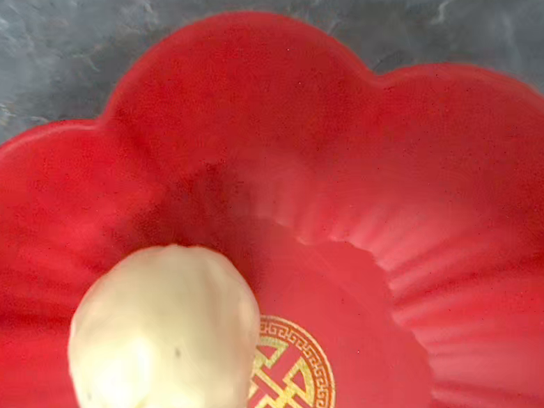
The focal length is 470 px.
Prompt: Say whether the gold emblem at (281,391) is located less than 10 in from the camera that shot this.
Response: yep

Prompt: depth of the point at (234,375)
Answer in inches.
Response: 5.5 in or so.

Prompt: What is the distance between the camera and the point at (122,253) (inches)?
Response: Roughly 7.4 in from the viewpoint.

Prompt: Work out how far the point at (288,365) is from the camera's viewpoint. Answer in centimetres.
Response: 19.8 cm, roughly.

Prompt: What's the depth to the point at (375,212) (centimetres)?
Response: The camera is 18.9 cm from the point at (375,212).

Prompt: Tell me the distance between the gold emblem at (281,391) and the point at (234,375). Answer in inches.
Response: That's roughly 2.5 in.

